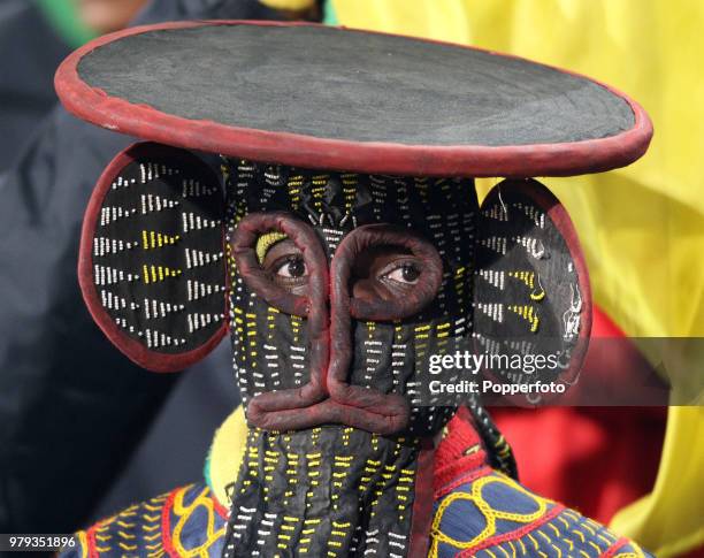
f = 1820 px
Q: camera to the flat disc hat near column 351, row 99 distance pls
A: 39.4 inches
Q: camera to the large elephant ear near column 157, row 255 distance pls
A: 41.5 inches
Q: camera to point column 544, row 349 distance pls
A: 40.8 inches
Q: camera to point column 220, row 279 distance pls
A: 42.2 inches
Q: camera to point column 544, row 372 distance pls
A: 40.8 inches
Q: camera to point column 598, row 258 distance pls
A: 54.1 inches
